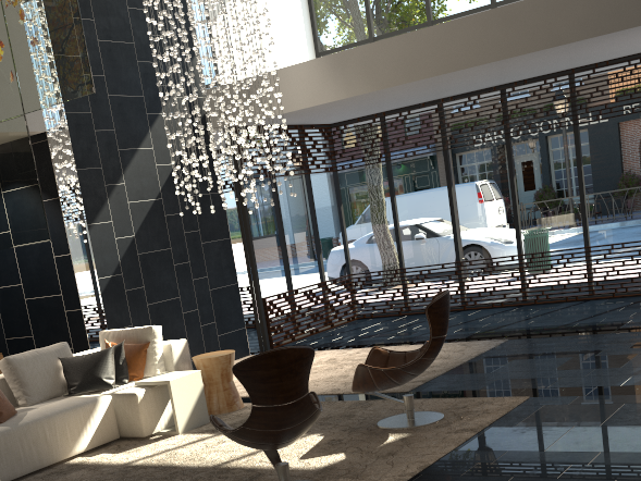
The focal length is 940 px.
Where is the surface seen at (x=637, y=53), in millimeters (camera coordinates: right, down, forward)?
(3625, -2081, 11515)

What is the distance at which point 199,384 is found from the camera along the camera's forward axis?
7.82m

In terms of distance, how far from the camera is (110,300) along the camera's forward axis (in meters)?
9.84

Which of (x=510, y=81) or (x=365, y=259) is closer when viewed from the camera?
(x=510, y=81)

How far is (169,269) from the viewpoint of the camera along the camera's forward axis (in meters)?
10.7

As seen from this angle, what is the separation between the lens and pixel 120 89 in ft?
34.2

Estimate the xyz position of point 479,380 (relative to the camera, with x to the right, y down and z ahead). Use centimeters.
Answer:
(136, 119, 799)

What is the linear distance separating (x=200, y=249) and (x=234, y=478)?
18.2 ft

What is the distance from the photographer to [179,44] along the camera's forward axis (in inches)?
447

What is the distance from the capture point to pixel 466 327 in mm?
11357

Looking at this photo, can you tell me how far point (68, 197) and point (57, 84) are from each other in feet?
18.2

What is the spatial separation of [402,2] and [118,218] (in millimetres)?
5203

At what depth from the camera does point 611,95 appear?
1177cm

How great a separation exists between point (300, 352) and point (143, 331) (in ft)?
11.5

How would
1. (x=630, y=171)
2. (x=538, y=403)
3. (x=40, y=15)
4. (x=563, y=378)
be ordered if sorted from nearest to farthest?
(x=40, y=15)
(x=538, y=403)
(x=563, y=378)
(x=630, y=171)

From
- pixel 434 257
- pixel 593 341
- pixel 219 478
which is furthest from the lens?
pixel 434 257

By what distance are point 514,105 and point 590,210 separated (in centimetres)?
163

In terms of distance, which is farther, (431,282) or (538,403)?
(431,282)

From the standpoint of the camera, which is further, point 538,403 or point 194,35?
point 194,35

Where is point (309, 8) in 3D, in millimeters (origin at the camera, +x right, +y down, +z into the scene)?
(-166, -3152, 13816)

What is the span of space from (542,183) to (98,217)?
5664 mm

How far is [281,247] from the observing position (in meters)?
12.6

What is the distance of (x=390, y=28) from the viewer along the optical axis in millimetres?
13219
